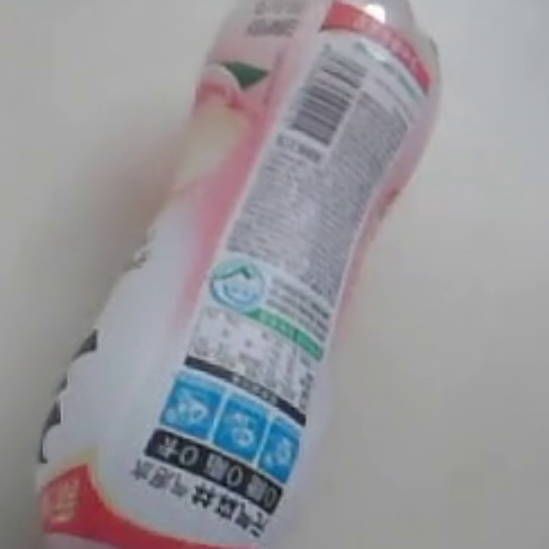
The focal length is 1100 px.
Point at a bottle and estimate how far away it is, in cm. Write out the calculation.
Location: (226, 363)
Opposite edges: (111, 294), (321, 389)
Size in pixels = sqrt((321 - 111)^2 + (389 - 294)^2) = 230 px
Physical size ≈ 5.6 cm
Distance = focal length * physical size / size in pixels = 1100 * 5.6 / 230 = 26.8 cm
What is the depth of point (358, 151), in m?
0.282
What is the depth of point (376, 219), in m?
0.291
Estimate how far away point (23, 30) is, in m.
0.324
